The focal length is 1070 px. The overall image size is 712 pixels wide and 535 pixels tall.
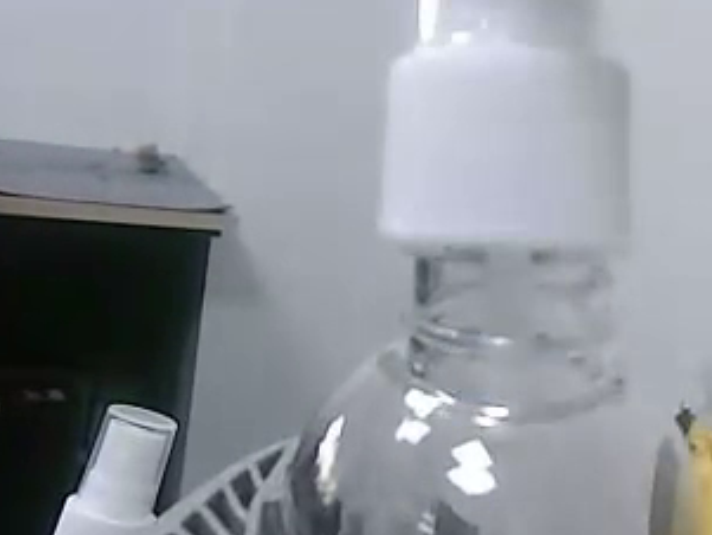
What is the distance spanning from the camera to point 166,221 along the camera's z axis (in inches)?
72.85

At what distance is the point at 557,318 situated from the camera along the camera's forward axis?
10.4cm

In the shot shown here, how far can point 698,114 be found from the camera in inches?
40.69

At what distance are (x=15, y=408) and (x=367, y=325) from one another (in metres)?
0.639

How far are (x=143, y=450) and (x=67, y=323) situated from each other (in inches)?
69.86

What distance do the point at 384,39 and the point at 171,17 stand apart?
1.919 feet

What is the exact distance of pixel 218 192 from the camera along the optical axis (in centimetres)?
208.3

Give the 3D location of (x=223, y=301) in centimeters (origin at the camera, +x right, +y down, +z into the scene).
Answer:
(-24.7, 6.4, 205.2)

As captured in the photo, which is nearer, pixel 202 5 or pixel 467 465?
pixel 467 465

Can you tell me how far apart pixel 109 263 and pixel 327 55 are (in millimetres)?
532

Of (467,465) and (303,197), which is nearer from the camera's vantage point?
(467,465)

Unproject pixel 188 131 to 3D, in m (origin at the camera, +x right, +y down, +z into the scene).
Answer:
(-0.336, -0.275, 2.209)

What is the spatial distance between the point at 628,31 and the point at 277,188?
0.916 m

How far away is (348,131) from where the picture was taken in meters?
1.794

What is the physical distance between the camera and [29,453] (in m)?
1.908

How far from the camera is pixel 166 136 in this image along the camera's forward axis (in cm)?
218.8

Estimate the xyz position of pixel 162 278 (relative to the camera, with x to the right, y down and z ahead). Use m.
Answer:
(-0.346, 0.019, 1.970)

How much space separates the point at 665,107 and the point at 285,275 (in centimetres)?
96.7

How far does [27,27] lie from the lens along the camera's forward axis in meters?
2.111

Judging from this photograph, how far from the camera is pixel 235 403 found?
2.012 m
